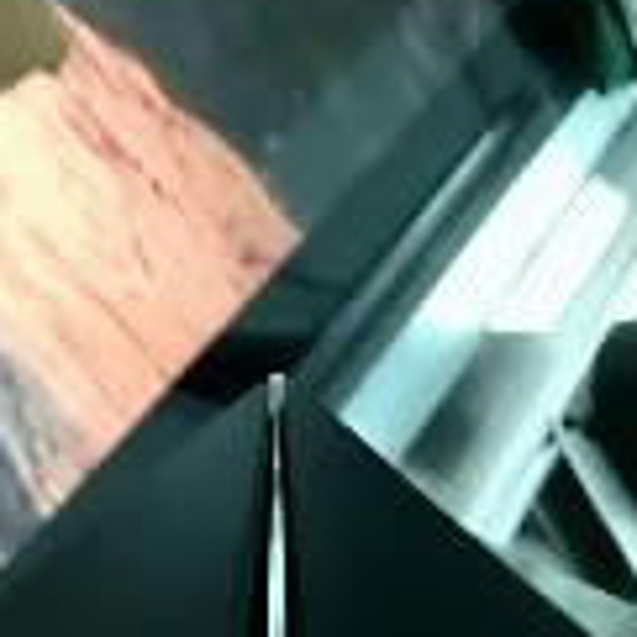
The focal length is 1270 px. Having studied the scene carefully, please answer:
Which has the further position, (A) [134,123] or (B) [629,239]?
(B) [629,239]

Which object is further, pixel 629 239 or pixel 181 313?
pixel 629 239

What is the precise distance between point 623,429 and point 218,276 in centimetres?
27.1

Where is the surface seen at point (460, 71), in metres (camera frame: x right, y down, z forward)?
(0.080, -0.140, 0.710)

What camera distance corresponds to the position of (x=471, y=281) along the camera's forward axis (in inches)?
27.15

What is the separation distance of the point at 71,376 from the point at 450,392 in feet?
0.763

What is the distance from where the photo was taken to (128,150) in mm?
537

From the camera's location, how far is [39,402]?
496 millimetres

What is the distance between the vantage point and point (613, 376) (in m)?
0.719

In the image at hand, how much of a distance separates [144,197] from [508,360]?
0.254 m

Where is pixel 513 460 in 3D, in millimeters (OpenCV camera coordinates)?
(103, 75, 678)

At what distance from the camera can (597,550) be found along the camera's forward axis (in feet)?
2.390

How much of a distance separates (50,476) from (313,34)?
263 mm

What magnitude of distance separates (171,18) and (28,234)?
0.128m

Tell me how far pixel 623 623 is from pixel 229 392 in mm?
196

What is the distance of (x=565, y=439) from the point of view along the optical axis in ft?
2.306

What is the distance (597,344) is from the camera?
73.5 centimetres

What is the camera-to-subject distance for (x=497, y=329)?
2.303 ft

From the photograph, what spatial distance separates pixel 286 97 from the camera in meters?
0.610

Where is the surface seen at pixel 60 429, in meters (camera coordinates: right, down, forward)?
(-0.102, 0.044, 0.502)

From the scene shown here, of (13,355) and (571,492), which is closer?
(13,355)
